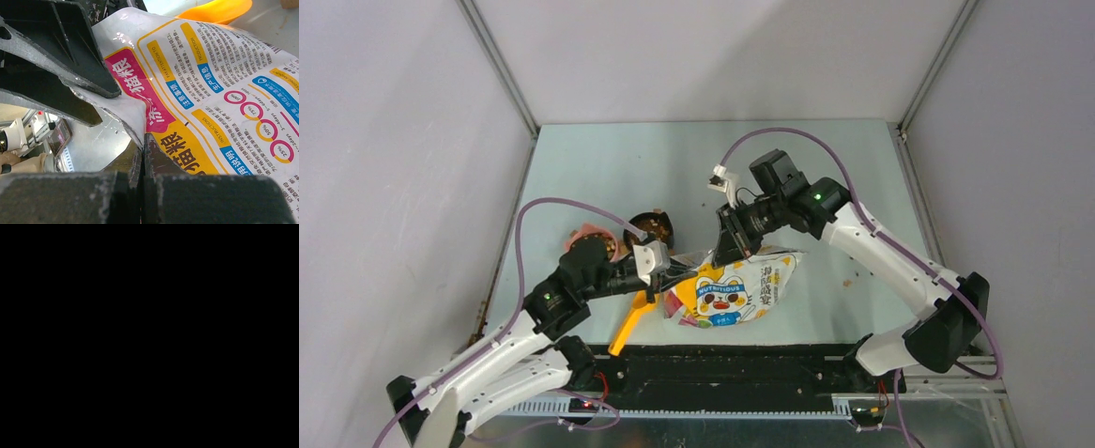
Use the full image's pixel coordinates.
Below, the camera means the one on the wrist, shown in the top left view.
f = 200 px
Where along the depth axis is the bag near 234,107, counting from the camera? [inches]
6.7 in
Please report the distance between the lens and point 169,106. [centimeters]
17.6 cm
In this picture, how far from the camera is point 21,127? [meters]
0.884 m
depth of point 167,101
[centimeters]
17.7 cm
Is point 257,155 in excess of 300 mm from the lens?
No
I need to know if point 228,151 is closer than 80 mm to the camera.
No
